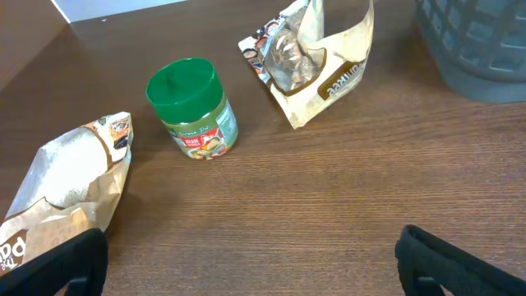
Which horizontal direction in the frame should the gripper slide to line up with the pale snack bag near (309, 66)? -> right
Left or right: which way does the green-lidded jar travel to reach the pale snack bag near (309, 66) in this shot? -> right
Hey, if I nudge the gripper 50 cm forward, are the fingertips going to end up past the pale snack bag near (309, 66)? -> yes
